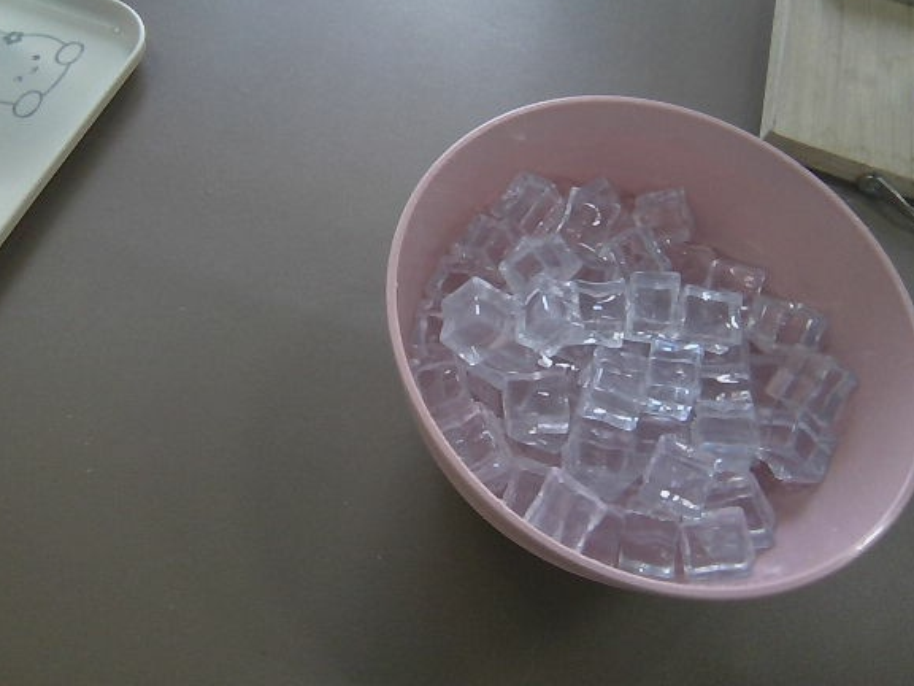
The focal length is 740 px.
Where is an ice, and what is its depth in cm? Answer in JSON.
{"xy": [719, 551], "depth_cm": 25.8}
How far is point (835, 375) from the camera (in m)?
0.296
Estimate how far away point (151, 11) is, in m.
0.436
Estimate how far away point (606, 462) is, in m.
0.276
